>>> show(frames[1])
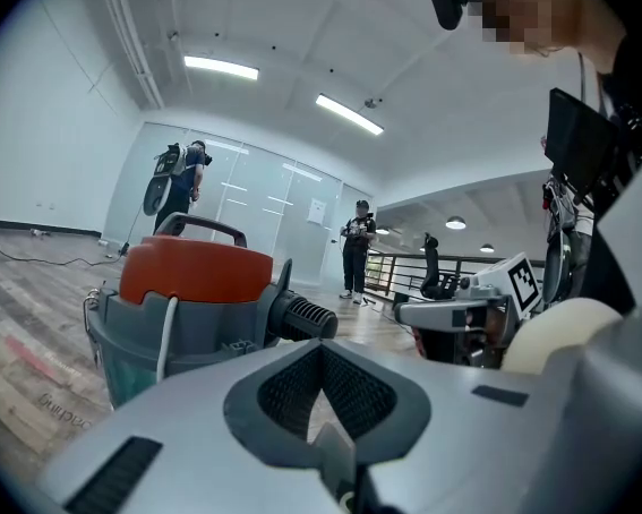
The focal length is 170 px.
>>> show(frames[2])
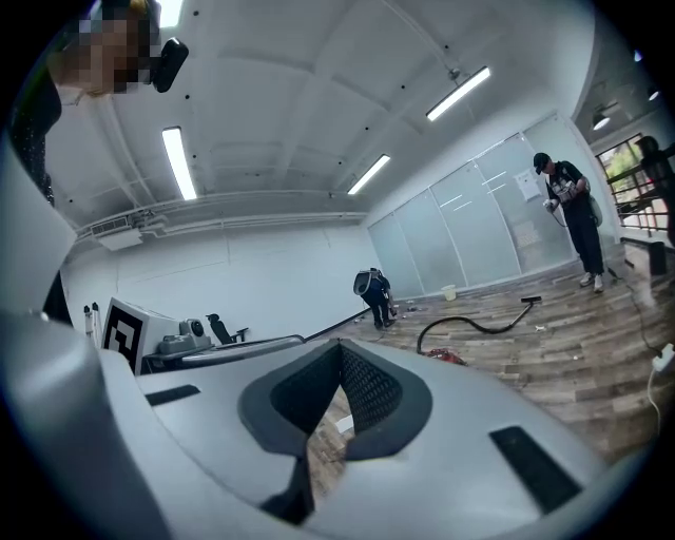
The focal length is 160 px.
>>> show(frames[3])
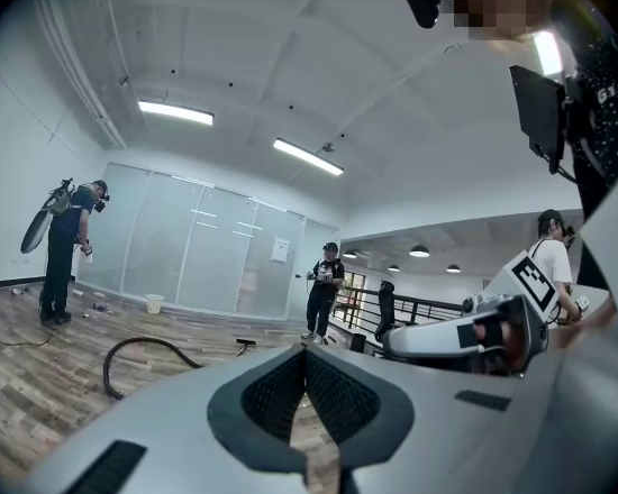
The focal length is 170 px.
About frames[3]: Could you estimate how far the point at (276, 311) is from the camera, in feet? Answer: About 11.5 ft
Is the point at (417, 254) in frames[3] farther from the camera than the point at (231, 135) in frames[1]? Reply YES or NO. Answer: YES
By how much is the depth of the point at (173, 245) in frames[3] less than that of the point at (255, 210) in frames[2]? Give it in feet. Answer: 2.7 ft
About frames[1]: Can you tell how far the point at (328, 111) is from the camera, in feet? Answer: About 9.8 ft
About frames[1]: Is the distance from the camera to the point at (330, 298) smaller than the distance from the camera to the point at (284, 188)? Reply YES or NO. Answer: YES
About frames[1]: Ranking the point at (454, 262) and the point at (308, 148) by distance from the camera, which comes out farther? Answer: The point at (308, 148)
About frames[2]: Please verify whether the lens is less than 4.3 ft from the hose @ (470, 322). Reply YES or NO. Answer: NO
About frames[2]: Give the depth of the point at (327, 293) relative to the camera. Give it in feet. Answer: About 13.3 ft
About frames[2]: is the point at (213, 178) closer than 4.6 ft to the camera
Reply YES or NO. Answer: NO
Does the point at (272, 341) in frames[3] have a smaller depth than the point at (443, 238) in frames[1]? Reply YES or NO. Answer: YES
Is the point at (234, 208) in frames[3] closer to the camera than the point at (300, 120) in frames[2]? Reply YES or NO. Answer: NO
